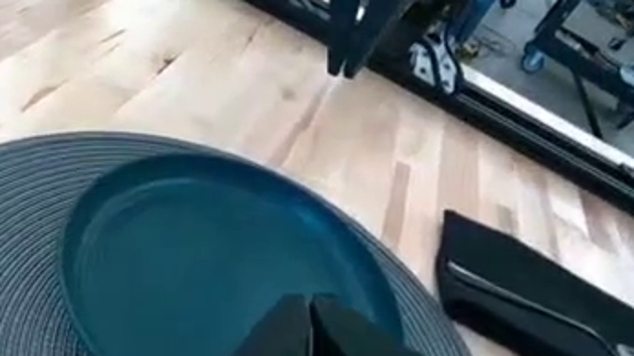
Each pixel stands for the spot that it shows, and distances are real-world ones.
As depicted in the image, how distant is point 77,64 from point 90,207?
0.177 meters

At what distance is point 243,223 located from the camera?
373mm

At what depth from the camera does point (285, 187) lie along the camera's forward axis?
39.3 cm

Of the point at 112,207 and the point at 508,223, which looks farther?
the point at 508,223

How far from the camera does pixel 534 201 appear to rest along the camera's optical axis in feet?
2.014

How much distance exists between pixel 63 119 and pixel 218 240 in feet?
0.458

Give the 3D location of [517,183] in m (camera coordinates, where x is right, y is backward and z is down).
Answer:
(0.202, -0.632, 0.007)

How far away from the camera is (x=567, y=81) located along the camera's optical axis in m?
3.390

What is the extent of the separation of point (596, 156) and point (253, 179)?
0.515m

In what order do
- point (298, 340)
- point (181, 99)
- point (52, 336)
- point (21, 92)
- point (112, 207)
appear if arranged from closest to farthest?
point (298, 340)
point (52, 336)
point (112, 207)
point (21, 92)
point (181, 99)

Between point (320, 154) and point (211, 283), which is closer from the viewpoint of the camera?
point (211, 283)

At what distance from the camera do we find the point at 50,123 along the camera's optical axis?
0.379 meters

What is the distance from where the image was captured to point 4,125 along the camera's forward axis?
35.7 centimetres

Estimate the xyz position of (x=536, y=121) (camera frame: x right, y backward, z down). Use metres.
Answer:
(0.256, -0.742, -0.065)

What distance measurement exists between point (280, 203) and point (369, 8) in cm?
18.4

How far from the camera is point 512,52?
131.57 inches

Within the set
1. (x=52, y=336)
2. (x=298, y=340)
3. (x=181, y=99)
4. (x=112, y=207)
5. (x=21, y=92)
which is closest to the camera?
(x=298, y=340)

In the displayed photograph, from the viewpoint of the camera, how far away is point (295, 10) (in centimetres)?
67.5

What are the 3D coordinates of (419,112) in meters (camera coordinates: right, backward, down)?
(0.106, -0.652, -0.068)

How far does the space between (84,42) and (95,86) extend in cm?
6.1

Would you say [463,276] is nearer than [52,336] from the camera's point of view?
No

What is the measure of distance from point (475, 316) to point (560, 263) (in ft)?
0.553

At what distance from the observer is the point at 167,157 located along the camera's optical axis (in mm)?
367
